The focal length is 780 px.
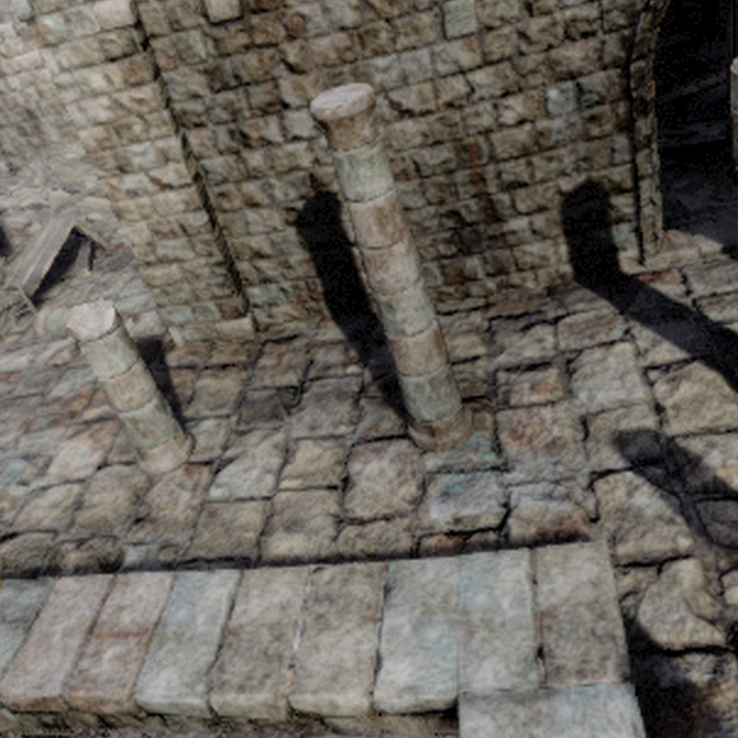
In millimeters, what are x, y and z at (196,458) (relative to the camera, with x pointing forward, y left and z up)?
(9665, 2089, -1010)

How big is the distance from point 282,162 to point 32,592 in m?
5.76

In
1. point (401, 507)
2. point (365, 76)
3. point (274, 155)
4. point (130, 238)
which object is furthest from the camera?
point (130, 238)

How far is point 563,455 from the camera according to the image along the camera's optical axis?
8.13 metres

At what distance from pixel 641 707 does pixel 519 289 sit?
6.09m

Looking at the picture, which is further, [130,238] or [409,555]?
[130,238]

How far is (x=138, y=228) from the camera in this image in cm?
1065

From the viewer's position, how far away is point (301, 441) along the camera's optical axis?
9.45 meters

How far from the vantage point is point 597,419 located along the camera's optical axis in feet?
27.6

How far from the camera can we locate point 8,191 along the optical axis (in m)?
19.4

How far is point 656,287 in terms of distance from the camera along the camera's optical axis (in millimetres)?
10012

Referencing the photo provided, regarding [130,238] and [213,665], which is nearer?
[213,665]

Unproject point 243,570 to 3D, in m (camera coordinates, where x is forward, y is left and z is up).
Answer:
(7.62, 1.18, -1.82)

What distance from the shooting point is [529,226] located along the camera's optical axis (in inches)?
407

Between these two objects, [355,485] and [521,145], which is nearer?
[355,485]

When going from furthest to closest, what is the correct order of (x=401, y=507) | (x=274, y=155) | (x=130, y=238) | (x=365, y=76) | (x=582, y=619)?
(x=130, y=238), (x=274, y=155), (x=365, y=76), (x=401, y=507), (x=582, y=619)

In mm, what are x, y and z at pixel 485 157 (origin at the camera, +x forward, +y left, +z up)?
(9801, -1494, 2763)

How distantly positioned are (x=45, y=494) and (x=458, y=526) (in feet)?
17.3

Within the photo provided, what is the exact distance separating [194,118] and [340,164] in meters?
3.84

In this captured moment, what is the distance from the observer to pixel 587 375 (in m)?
9.04

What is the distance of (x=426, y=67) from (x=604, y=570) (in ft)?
19.7

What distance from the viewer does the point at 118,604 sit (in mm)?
7638

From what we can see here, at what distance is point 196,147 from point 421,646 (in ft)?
22.4
